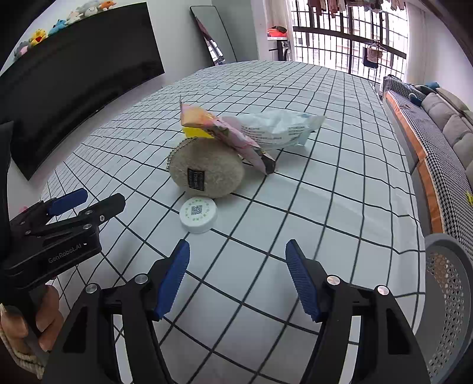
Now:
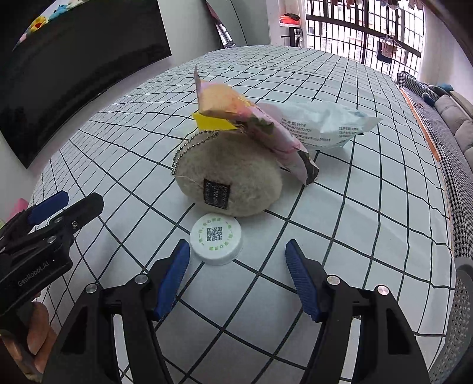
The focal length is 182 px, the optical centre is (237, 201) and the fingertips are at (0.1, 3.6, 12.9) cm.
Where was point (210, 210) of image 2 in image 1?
[194, 194]
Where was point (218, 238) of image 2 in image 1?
[199, 212]
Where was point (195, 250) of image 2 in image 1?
[182, 221]
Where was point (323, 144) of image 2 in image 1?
[277, 142]
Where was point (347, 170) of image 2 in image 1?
[305, 163]
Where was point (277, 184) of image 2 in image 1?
[239, 172]
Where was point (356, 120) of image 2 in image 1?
[303, 121]
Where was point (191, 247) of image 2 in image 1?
[180, 222]
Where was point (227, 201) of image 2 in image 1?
[203, 183]
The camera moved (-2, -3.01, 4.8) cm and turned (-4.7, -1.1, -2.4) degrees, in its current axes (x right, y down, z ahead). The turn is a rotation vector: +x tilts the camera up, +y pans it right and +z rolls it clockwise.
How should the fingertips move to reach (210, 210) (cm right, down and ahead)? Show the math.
Same point in image 1: (194, 194)
Lens distortion: small
Without the rotation = (194, 194) rotated by (4.7, 1.1, 2.4) degrees = (198, 177)
Disparity in y = 177 - 210 = -33 px
Pixels from centre = 177 - 201 = -24 px
Depth = (focal length * move down - pixels from centre * move ahead) / disparity = (182 * (-3.01) - (-24) * 4.8) / (-33) = (-547.82 - (-115.2)) / (-33) = -432.62 / (-33) = 13.1 cm
Right of the camera = (x - centre x) * depth / focal length = (210 - 237) * 13.1 / 182 = -1.9 cm
Down from the camera = (y - centre y) * depth / focal length = (210 - 201) * 13.1 / 182 = 0.6 cm
Offset = (right, down, depth) - fingertips = (-1.9, 0.6, 13.1) - (0.1, 3.6, 12.9) = (-2.0, -3.0, 0.2) cm
Would closing now pinch that exact spot? no
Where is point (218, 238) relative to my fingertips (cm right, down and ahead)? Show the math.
Same point in image 1: (199, 212)
Lens distortion: small
Without the rotation = (199, 212) rotated by (4.7, 1.1, 2.4) degrees = (203, 196)
Disparity in y = 196 - 238 = -42 px
Pixels from centre = 196 - 201 = -5 px
Depth = (focal length * move down - pixels from centre * move ahead) / disparity = (182 * (-3.01) - (-5) * 4.8) / (-42) = (-547.82 - (-24)) / (-42) = -523.82 / (-42) = 12.5 cm
Right of the camera = (x - centre x) * depth / focal length = (218 - 237) * 12.5 / 182 = -1.3 cm
Down from the camera = (y - centre y) * depth / focal length = (238 - 201) * 12.5 / 182 = 2.5 cm
Offset = (right, down, depth) - fingertips = (-1.3, 2.5, 12.5) - (0.1, 3.6, 12.9) = (-1.4, -1.1, -0.4) cm
Would closing now pinch that exact spot? maybe
